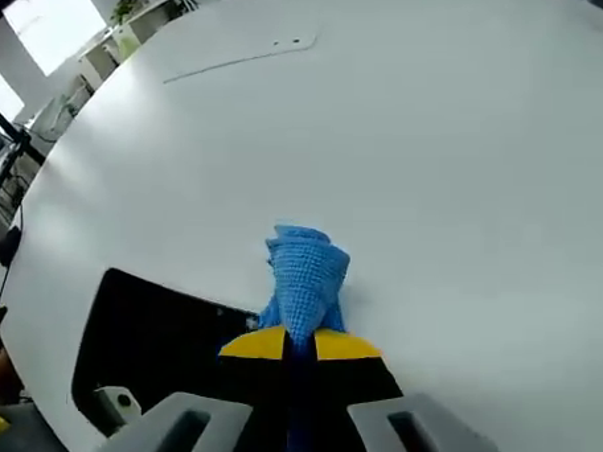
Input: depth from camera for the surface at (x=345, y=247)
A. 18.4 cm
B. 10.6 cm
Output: A
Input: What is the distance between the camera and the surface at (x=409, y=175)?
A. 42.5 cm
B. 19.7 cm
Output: B
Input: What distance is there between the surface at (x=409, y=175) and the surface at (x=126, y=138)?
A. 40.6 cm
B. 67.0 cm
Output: A
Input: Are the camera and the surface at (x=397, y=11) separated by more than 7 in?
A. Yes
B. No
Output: A
